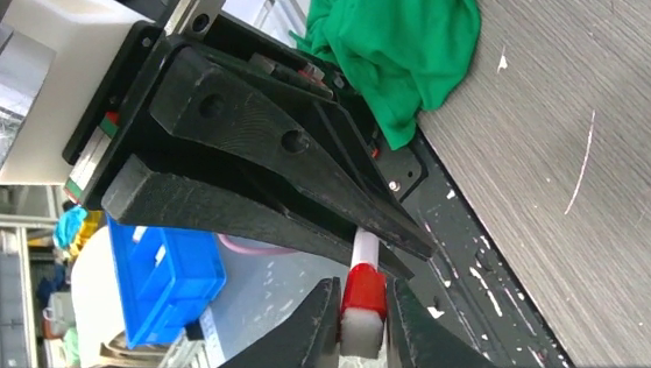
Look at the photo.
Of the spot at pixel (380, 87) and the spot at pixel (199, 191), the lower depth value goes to the spot at pixel (199, 191).
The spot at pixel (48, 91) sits fourteen centimetres from the camera.
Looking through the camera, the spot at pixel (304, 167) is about seventeen centimetres away.
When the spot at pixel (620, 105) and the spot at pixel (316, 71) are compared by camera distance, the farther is the spot at pixel (620, 105).
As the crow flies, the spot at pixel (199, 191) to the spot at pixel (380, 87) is thirty-six centimetres.
